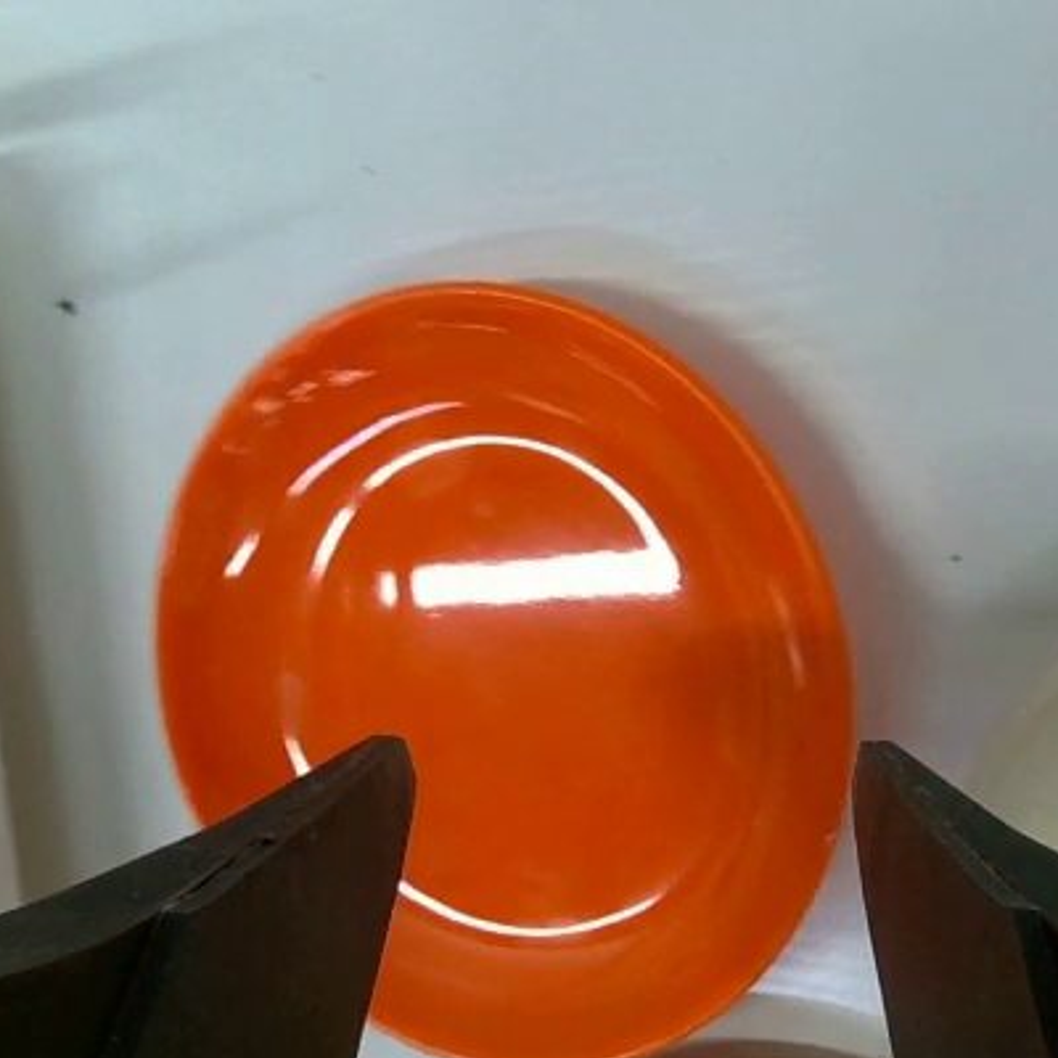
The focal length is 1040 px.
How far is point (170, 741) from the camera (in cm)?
22.7
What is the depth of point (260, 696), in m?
0.23
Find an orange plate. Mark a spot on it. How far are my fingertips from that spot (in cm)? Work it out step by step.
Where the fingertips would meet: at (628, 760), depth ≈ 14.9 cm
Orange plate: at (503, 636), depth ≈ 20.7 cm
Ahead = object depth - fingertip depth = 20.7 - 14.9 = 5.8 cm
Right of the fingertips ≈ -2.7 cm
Down from the fingertips ≈ -1.7 cm
Straight-line distance = √(ahead² + right² + down²) = √(5.8² + (-2.7)² + (-1.7)²) = 6.6 cm
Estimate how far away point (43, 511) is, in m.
0.25
